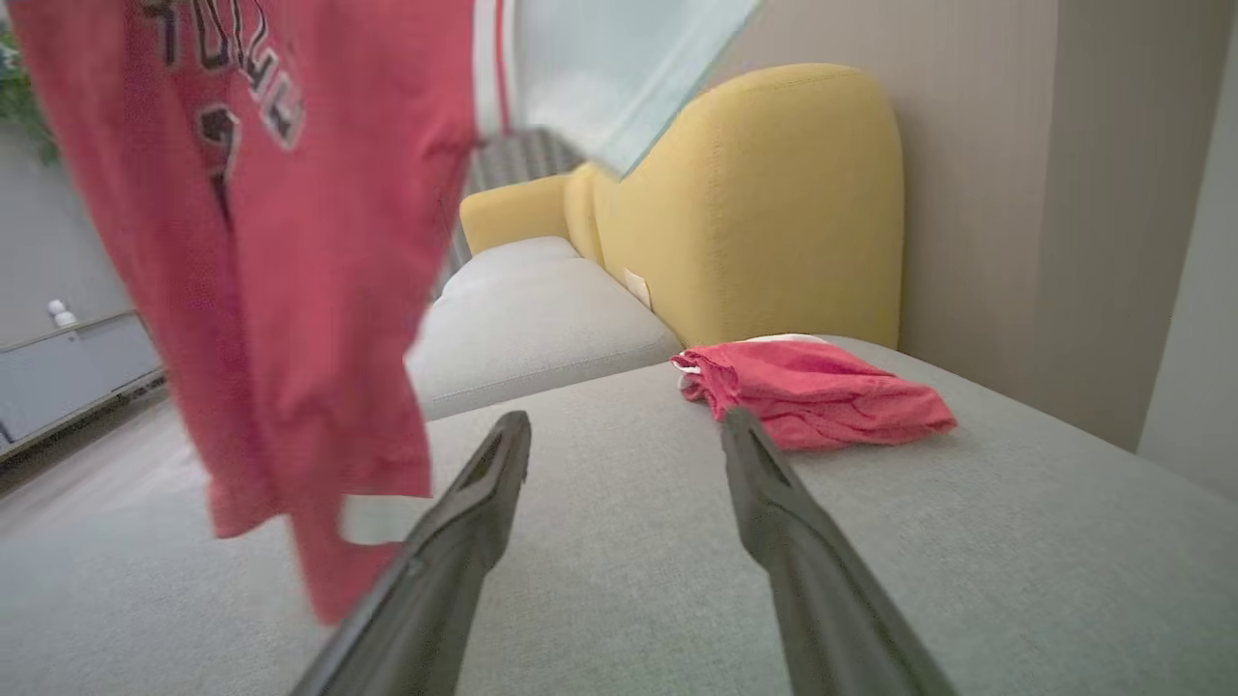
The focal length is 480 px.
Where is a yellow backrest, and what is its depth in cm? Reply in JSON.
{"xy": [750, 218], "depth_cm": 62.3}
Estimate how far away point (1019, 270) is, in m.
0.544
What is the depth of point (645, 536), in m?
0.280
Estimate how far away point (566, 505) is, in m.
0.317
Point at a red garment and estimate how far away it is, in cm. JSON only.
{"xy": [827, 402], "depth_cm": 32.2}
